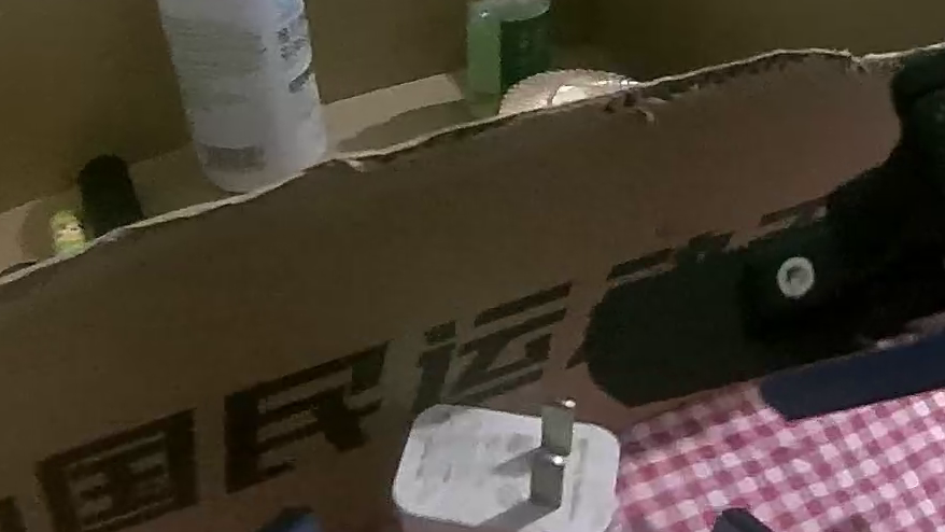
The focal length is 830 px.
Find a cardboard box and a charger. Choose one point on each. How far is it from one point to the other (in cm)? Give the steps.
Cardboard box: at (235, 360), depth ~ 14.2 cm
Charger: at (504, 501), depth ~ 16.0 cm
Difference in the image plane ~ 5.5 cm
Depth difference = 16.0 - 14.2 = 1.8 cm
Straight-line distance = sqrt(difference in the image plane**2 + depth difference**2) = sqrt(5.5**2 + 1.8**2) = 5.8 cm
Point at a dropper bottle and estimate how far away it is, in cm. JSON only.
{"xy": [509, 44], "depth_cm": 29.8}
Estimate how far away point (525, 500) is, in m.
0.160
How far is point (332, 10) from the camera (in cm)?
31.3
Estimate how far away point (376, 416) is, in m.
0.171
